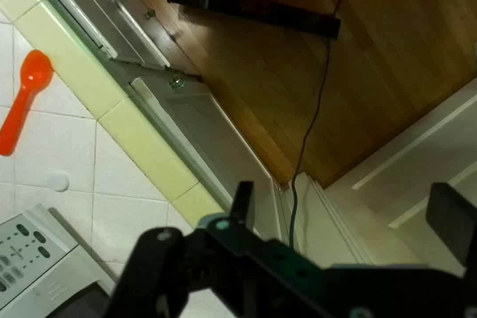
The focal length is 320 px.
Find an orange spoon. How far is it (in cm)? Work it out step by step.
Location: (36, 72)
Edge pixels: (6, 155), (43, 53)
Size in pixels = √((43 - 6)² + (155 - 53)²) = 109 px
Actual size ≈ 15.3 cm
Depth = focal length · actual size / size in pixels = 320 · 15.3 / 109 = 44.9 cm
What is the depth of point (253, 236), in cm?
10.7
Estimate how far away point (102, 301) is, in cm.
42.4
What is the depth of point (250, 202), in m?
0.137
